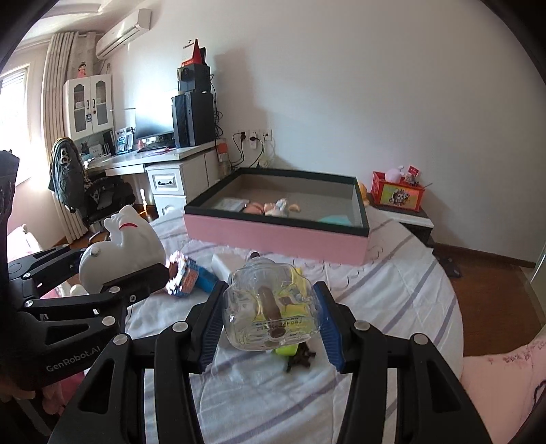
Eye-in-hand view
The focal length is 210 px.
Checking: how far is point x=117, y=354 from my camera right now (cm)?
=> 5.1 centimeters
Depth of point x=208, y=359 from the viewer (cm)?
=> 7.0 centimeters
the camera and point x=343, y=400 less than 30 centimeters apart? Yes or no?
=> yes
So how far away from us is point x=387, y=307 in this picture (cm)?
=> 20.6 centimeters
For this image, determine the depth of point x=311, y=58. In cm, please.
=> 101.2 centimeters
What is the distance between the camera and point x=228, y=362 (cm)?
=> 16.4 centimeters
